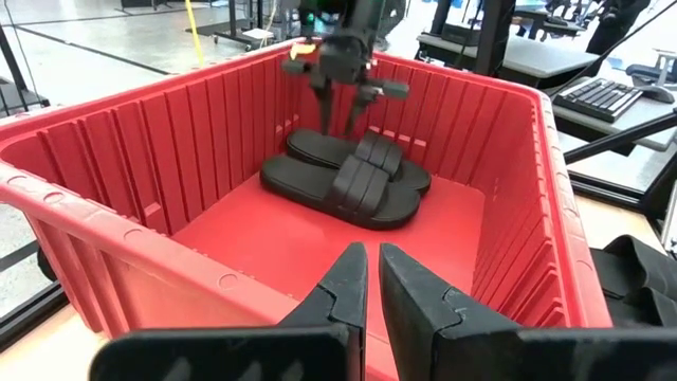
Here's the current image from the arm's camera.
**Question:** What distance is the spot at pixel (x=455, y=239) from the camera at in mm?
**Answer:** About 544 millimeters.

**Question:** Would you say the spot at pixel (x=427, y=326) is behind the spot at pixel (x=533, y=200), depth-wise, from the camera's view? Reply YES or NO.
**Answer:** NO.

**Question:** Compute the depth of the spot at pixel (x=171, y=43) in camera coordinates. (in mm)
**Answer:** About 4132 millimeters.

